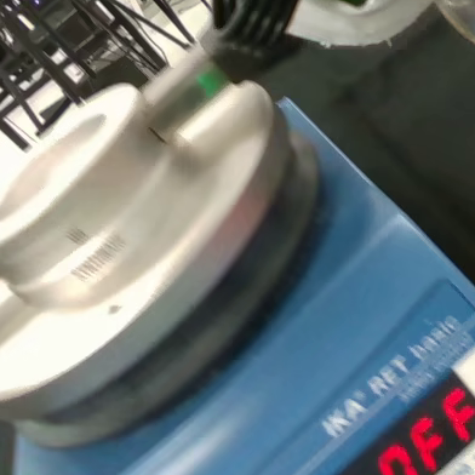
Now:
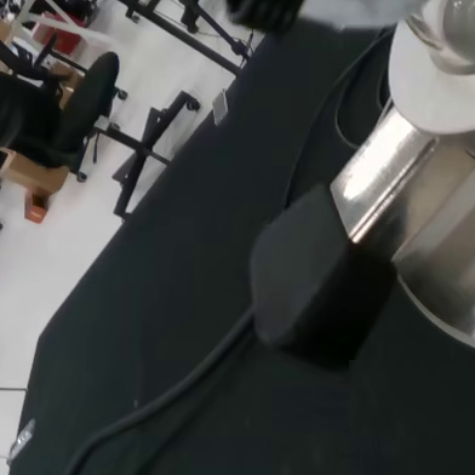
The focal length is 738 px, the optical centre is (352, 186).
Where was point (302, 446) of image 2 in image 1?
out of view
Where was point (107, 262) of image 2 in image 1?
out of view
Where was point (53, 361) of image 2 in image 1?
out of view
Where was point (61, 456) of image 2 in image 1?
out of view
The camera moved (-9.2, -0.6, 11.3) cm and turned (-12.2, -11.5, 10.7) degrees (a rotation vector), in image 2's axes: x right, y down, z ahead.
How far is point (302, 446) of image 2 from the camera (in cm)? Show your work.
Same point in image 1: out of view, so can't triangulate
Depth ≈ 32.9 cm
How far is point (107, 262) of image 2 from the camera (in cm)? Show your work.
Same point in image 1: out of view, so can't triangulate
Depth ≈ 67.6 cm
